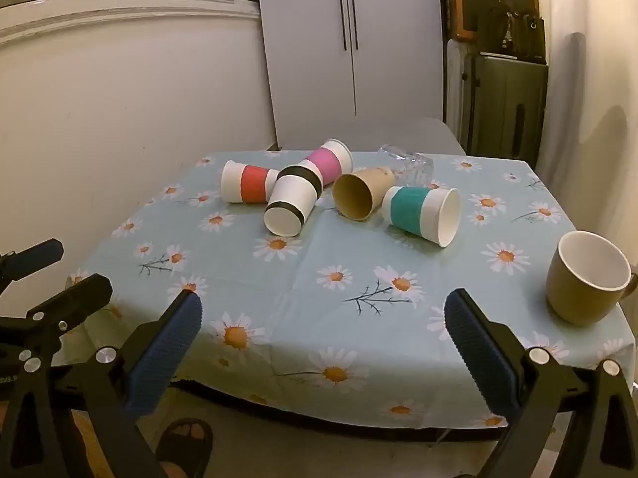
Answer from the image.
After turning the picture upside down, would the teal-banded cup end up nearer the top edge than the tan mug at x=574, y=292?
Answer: no
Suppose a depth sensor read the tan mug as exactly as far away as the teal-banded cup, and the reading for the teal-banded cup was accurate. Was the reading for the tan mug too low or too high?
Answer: too high
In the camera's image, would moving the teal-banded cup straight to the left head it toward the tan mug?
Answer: no
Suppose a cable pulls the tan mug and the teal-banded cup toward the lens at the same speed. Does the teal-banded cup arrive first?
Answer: no
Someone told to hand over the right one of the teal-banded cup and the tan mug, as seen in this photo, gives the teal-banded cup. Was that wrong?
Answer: yes
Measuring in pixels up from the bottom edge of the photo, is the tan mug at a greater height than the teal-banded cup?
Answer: no
